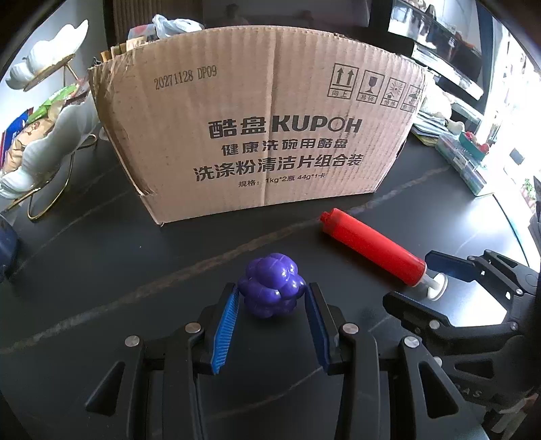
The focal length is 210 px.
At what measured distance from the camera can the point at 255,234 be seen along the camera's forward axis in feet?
0.586

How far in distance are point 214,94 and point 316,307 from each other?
0.122 meters

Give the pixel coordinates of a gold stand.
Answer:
(70, 170)

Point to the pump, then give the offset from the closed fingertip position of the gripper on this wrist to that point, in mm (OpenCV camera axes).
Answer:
[372, 249], offset (83, -23, 25)

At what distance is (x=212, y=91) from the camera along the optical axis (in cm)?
8.8

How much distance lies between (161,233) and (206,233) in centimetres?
4.5

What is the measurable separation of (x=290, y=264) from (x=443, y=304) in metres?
0.171

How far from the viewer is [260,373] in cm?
12.0

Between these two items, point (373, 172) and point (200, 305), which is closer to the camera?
point (200, 305)

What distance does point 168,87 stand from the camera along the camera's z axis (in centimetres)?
7.8

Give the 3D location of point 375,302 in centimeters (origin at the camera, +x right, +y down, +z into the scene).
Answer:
(8.6, 5.5, 14.9)

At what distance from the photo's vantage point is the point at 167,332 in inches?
5.12

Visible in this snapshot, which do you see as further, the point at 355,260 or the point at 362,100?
the point at 355,260

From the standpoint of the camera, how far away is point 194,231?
17.8 cm

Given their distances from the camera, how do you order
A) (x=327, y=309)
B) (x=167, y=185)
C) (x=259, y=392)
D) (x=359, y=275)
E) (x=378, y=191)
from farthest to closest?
1. (x=378, y=191)
2. (x=359, y=275)
3. (x=167, y=185)
4. (x=259, y=392)
5. (x=327, y=309)

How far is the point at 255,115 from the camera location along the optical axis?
4.28 inches

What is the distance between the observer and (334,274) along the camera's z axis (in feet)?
0.531

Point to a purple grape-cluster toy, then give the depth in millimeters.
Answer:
(271, 289), 105 millimeters

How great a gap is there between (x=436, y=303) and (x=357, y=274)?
9.4 centimetres

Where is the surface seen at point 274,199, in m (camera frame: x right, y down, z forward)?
(0.003, -0.032, 0.186)
